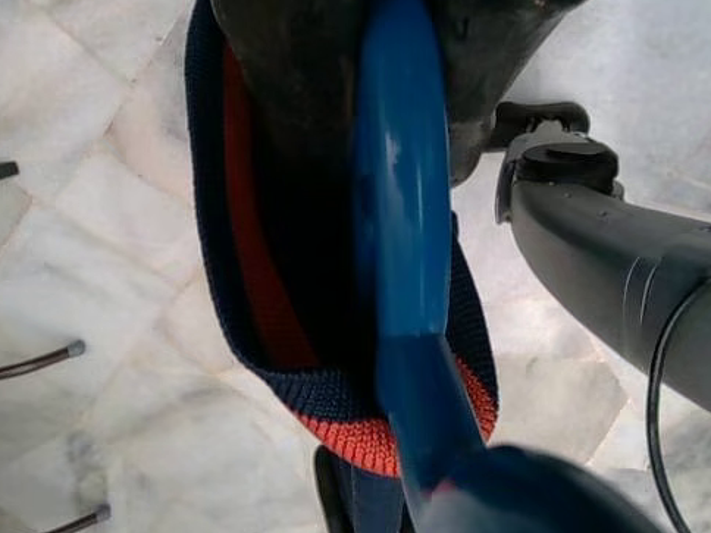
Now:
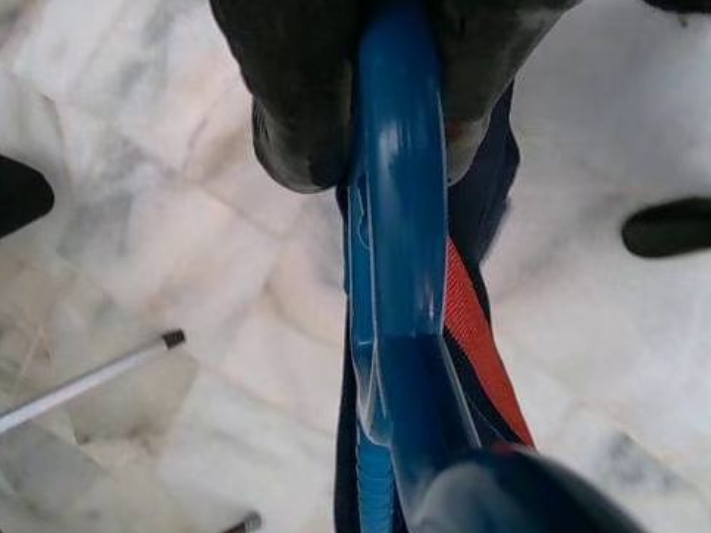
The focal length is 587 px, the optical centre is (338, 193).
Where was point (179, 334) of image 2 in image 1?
[13, 166]
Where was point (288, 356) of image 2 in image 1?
[126, 199]
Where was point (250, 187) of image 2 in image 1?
[101, 24]
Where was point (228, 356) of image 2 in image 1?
[64, 193]
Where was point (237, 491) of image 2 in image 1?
[64, 320]
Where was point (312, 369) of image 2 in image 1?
[148, 214]
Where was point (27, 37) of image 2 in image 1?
out of view
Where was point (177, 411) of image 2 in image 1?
[5, 242]
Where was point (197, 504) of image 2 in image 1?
[22, 330]
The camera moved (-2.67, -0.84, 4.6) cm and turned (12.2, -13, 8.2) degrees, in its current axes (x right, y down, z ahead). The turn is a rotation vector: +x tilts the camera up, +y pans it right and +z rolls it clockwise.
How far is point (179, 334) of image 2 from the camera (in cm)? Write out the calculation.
Same point in image 1: (13, 166)
Lens distortion: small
Corrected for the turn = (13, 166) rotated by (-12.2, 13, -8.2) degrees = (174, 323)
Disparity in y = 323 - 334 = -11 px
Pixels from centre = 323 - 193 = 130 px
Depth = (focal length * move down - pixels from centre * move ahead) / disparity = (587 * (-0.84) - 130 * 4.6) / (-11) = (-493.08 - 598) / (-11) = -1091.08 / (-11) = 99.2 cm
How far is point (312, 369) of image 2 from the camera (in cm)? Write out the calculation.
Same point in image 1: (148, 214)
Lens distortion: small
Corrected for the turn = (148, 214) rotated by (-12.2, 13, -8.2) degrees = (297, 356)
Disparity in x = 297 - 312 = -15 px
Pixels from centre = 297 - 338 = -41 px
Depth = (focal length * move right - pixels from centre * move ahead) / disparity = (587 * (-2.67) - (-41) * 4.6) / (-15) = (-1567.29 - (-188.6)) / (-15) = -1378.69 / (-15) = 91.9 cm
